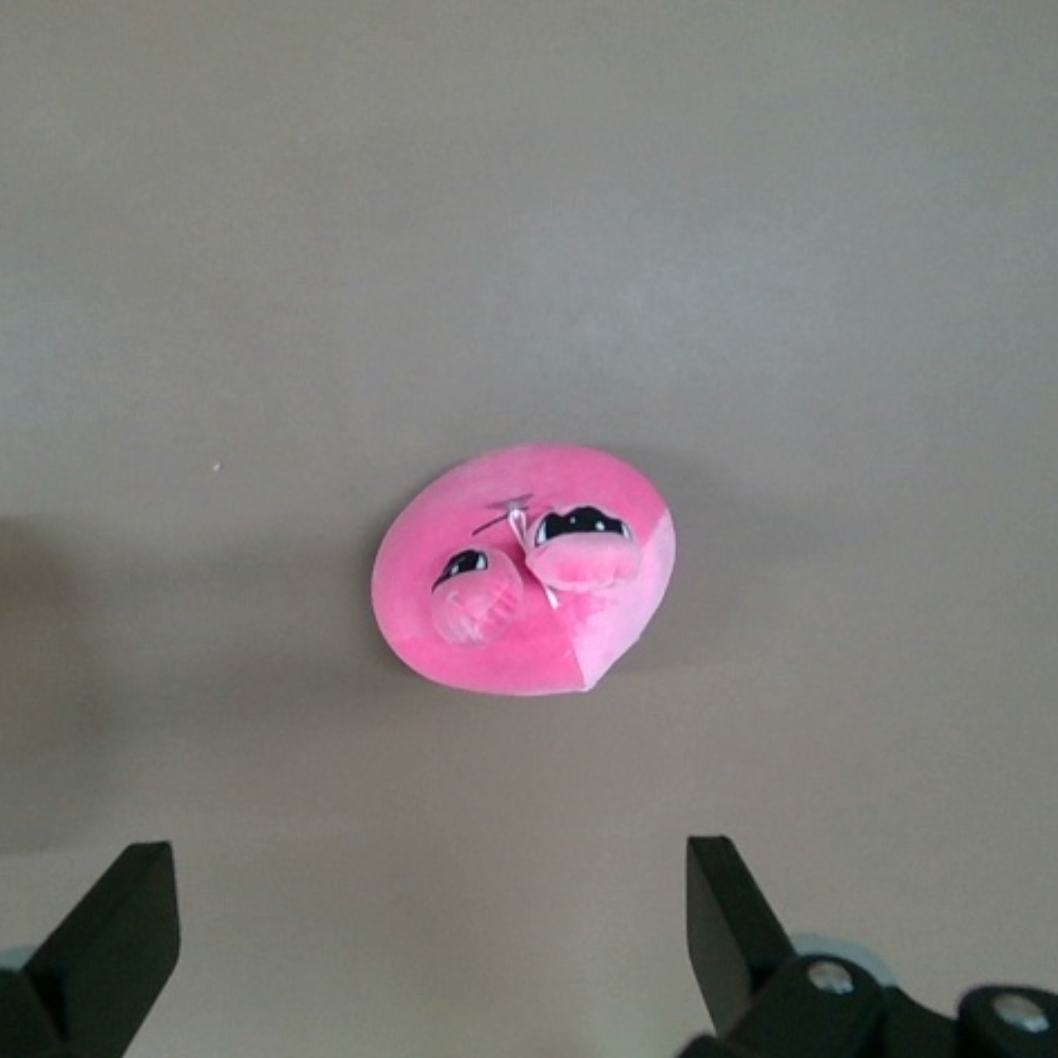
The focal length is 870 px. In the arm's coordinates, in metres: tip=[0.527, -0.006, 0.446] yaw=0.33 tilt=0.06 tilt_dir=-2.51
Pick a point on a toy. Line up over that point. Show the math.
Toy: at (529, 571)
Going straight down, the gripper lands at: (491, 595)
Error right in the picture ≈ 0.018 m
Error up in the picture ≈ 0.006 m
Picture right, in the arm's axes = (cos(yaw), sin(yaw)) = (cos(0.33), sin(0.33)) = (0.946, 0.324)
Picture up, in the arm's axes = (-sin(yaw), cos(yaw)) = (-0.324, 0.946)
Move = error right × picture right + error up × picture up = 0.018 × (0.946, 0.324) + 0.006 × (-0.324, 0.946) = (0.015, 0.012) m
Goal = tip + move = (0.527, -0.006) + (0.015, 0.012) = (0.542, 0.006) m
Distance to move = √(0.015² + 0.012²) = 0.019 m
Lined up before the move (within 0.02 m)? 0.019 < 0.02, so yes
